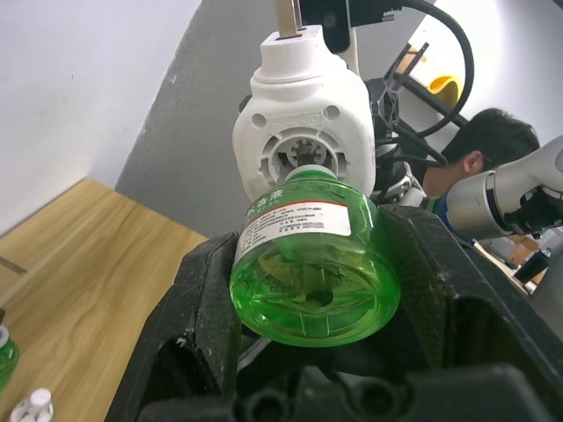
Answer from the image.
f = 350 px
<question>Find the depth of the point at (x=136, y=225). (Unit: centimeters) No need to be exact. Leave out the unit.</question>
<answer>43</answer>
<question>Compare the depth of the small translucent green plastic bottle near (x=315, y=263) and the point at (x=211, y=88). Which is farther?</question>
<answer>point at (x=211, y=88)</answer>
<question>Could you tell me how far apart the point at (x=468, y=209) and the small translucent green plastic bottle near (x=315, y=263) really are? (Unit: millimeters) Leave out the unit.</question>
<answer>290</answer>
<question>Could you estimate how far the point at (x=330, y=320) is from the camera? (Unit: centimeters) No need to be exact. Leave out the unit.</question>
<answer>9</answer>
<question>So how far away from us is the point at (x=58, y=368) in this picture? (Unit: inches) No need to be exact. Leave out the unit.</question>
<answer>10</answer>
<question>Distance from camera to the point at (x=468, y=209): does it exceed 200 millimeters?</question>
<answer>Yep.</answer>
